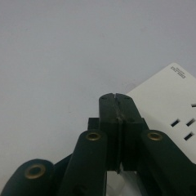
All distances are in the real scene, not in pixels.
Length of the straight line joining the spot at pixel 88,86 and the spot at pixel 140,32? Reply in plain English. The real-world distance between the spot at pixel 88,86 and the spot at pixel 140,32 is approximately 98 millimetres.
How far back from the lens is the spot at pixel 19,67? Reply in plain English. The spot at pixel 19,67 sits 207 millimetres from the camera.
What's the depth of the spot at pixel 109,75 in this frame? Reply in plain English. From the viewpoint of this photo, the spot at pixel 109,75 is 189 millimetres away.
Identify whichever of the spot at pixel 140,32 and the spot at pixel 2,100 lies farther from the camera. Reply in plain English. Of the spot at pixel 140,32 and the spot at pixel 2,100, the camera is farther from the spot at pixel 140,32.
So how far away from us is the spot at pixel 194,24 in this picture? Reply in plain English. The spot at pixel 194,24 lies at roughly 215 millimetres from the camera.
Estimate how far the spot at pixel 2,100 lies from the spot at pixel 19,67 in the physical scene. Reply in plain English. The straight-line distance between the spot at pixel 19,67 and the spot at pixel 2,100 is 44 millimetres.
